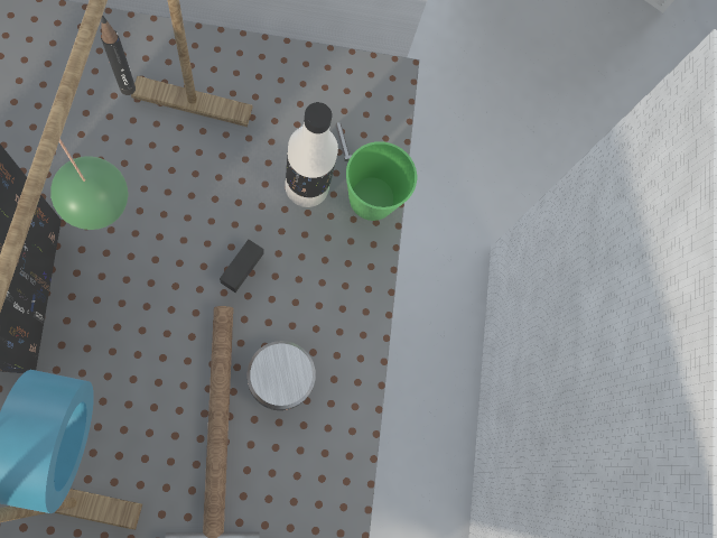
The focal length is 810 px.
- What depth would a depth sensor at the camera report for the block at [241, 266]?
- Roughly 1043mm.
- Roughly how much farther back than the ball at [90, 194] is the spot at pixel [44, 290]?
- Roughly 297mm.
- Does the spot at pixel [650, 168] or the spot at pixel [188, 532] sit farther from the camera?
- The spot at pixel [650, 168].
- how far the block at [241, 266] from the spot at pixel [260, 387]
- Roughly 158mm.
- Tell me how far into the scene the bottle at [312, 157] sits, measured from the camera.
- Roughly 946mm.
